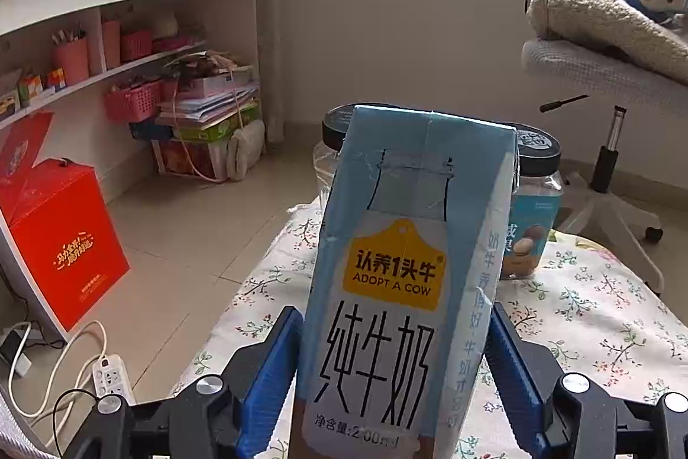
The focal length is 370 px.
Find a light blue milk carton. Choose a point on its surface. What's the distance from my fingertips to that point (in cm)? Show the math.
Where the fingertips would meet: at (392, 318), depth ~ 13.1 cm
Light blue milk carton: at (414, 224), depth ~ 9.7 cm
Ahead = object depth - fingertip depth = 9.7 - 13.1 = -3.4 cm
Right of the fingertips ~ 0.6 cm
Down from the fingertips ~ -3.4 cm
Straight-line distance = sqrt(ahead**2 + right**2 + down**2) = sqrt((-3.4)**2 + 0.6**2 + (-3.4)**2) = 4.8 cm
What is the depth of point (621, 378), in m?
0.287
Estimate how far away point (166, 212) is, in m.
0.959
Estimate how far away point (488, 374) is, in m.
0.302
